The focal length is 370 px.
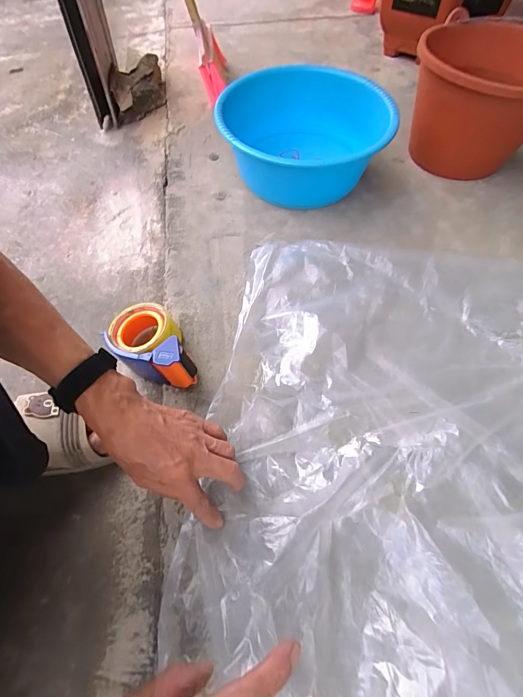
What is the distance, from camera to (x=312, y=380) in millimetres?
492

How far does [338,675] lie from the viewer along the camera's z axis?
0.360 meters

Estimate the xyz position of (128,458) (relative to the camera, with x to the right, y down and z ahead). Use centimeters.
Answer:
(-12.7, 10.3, 35.4)

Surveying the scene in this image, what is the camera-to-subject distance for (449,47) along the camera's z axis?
0.676 metres

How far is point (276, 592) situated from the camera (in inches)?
14.78

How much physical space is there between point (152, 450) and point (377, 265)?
0.444m

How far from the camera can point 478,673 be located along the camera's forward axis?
1.102 feet

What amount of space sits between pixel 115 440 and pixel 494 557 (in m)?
0.391

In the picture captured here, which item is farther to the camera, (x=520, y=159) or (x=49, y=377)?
(x=520, y=159)

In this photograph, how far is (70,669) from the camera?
37.1cm

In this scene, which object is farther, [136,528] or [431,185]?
[431,185]

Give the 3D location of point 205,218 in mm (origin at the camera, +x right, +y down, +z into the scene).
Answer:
(-107, -247, 671)

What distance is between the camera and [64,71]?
3.344 ft

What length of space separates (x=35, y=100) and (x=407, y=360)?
1.165 metres

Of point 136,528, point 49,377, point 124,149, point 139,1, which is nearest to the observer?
point 49,377

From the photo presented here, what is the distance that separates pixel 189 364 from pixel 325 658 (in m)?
0.330

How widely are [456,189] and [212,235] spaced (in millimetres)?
480

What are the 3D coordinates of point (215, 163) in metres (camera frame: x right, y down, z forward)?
(-0.098, -0.395, 0.753)

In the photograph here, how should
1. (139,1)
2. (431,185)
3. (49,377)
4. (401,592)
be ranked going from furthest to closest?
1. (139,1)
2. (431,185)
3. (401,592)
4. (49,377)

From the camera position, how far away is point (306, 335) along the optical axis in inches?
20.73

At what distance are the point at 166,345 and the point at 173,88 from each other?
811 mm

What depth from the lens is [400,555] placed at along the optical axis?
406 millimetres

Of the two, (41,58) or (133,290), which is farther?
(41,58)
